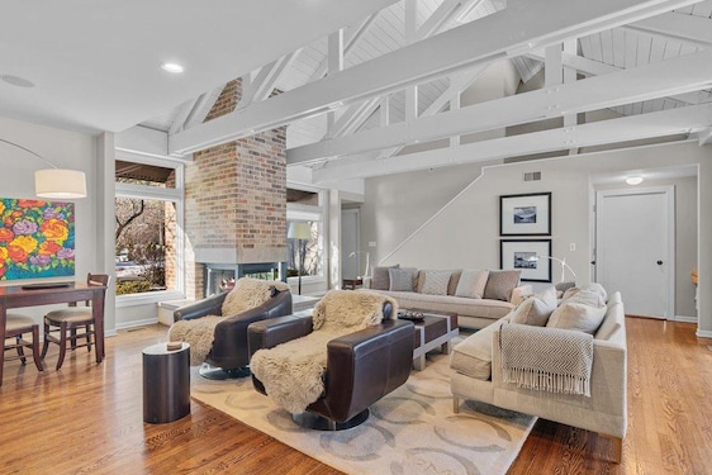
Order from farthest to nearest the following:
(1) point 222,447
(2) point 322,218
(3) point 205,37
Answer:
(2) point 322,218, (3) point 205,37, (1) point 222,447

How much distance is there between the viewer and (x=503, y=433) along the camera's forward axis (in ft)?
8.05

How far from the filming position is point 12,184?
4.37 m

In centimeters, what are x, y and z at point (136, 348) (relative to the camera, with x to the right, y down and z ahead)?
(-252, 128, 438)

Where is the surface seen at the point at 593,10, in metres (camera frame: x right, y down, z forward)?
(1.45, -1.38, 2.48)

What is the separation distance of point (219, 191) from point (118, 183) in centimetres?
135

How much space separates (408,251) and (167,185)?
14.7 feet

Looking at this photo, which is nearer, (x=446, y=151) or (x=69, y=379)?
(x=69, y=379)

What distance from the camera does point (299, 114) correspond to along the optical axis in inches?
165

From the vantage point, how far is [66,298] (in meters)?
3.69

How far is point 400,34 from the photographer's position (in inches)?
235

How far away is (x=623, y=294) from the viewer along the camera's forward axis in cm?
651

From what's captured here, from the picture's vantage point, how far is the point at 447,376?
11.5 ft

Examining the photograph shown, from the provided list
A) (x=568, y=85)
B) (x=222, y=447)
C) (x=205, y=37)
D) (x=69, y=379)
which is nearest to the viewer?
(x=222, y=447)

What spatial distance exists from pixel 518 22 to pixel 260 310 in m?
3.00

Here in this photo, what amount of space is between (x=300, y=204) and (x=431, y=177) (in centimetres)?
281

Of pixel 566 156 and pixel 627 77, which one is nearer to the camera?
pixel 627 77

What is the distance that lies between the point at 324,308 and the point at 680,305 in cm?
600

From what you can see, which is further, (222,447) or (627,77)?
(627,77)

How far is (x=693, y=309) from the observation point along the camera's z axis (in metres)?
6.02

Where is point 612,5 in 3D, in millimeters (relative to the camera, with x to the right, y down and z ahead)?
(1520, -1374, 2411)

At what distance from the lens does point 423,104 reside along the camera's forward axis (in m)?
8.00

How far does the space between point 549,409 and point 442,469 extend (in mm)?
799
